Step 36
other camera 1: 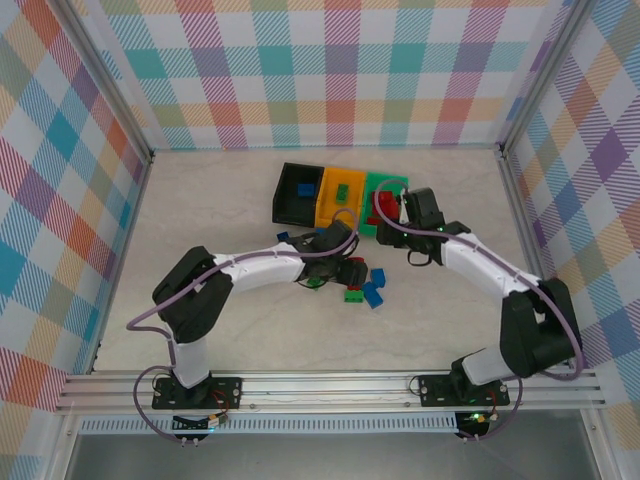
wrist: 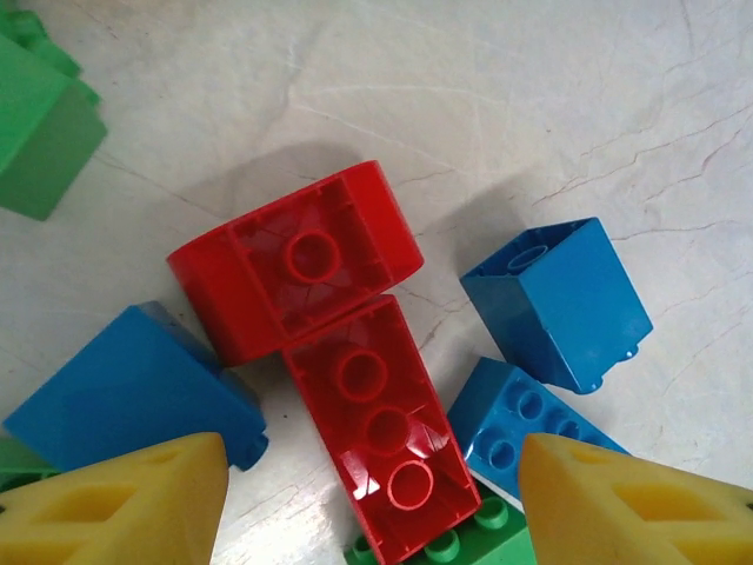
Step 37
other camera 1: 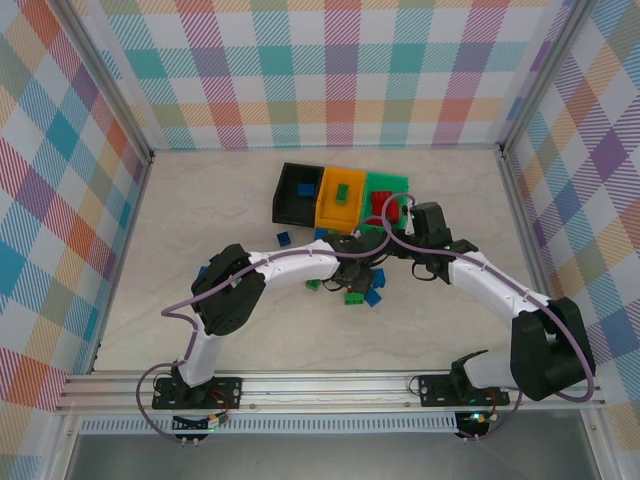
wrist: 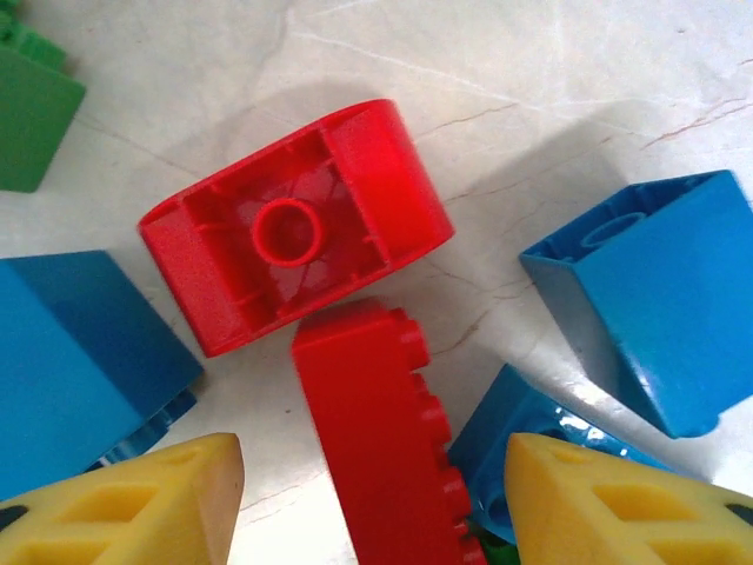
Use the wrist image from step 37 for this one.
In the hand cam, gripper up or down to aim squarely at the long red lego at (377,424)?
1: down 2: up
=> 2
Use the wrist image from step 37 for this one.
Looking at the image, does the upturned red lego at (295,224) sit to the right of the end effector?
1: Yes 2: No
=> 2
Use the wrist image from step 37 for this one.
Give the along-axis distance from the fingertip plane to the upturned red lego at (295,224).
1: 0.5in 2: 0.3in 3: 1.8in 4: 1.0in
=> 4
